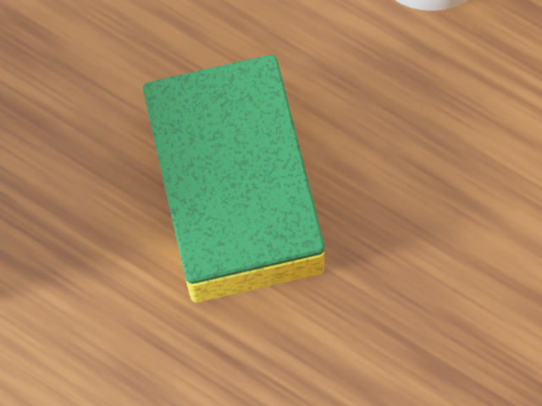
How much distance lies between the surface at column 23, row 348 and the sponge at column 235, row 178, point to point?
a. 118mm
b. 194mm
a
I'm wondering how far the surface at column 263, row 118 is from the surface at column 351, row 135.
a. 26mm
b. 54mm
b
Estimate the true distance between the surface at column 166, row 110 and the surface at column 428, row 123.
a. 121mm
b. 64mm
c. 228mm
a
